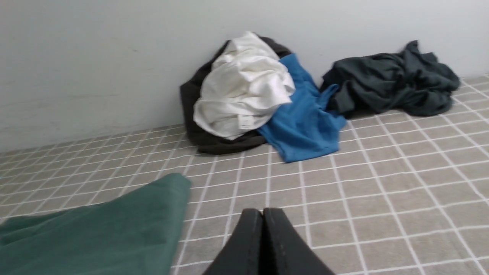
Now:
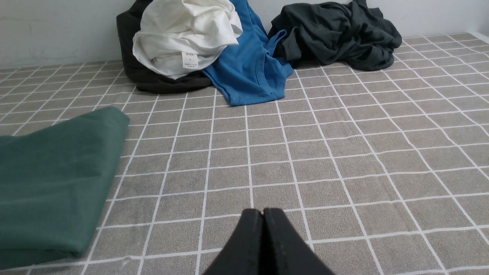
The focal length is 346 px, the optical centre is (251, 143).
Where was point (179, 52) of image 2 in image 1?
[236, 115]
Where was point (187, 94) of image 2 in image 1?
[243, 153]
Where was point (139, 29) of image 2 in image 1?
[199, 96]
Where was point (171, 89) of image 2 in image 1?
[228, 149]
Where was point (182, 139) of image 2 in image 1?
[239, 199]
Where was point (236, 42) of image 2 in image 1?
[289, 101]
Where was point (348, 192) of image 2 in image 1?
[414, 251]
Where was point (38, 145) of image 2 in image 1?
[112, 213]
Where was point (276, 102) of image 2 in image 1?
[331, 156]
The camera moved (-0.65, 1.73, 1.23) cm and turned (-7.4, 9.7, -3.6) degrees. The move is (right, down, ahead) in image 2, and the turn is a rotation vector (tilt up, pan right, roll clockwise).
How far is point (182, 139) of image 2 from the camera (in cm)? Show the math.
Match in image 1: (239, 199)
Lens distortion: small
With the camera's turn undone = (239, 199) rotated by (7.4, -9.7, 3.6) degrees = (178, 152)
Shift in y = 152 − 139 = 13 px
Pixels from centre = 152 − 143 = 9 px
Depth = (focal length × move down − pixels from centre × move ahead) / shift = (346 × 1.73 − 9 × 1.23) / 13 = (598.58 − 11.07) / 13 = 587.51 / 13 = 45.2 cm
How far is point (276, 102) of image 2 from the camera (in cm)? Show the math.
Match in image 1: (331, 156)
Lens distortion: small
With the camera's turn undone = (331, 156) rotated by (7.4, -9.7, 3.6) degrees = (272, 114)
Shift in y = 114 − 102 = 12 px
Pixels from centre = 114 − 143 = -29 px
Depth = (focal length × move down − pixels from centre × move ahead) / shift = (346 × 1.73 − (-29) × 1.23) / 12 = (598.58 − (-35.67)) / 12 = 634.25 / 12 = 52.9 cm
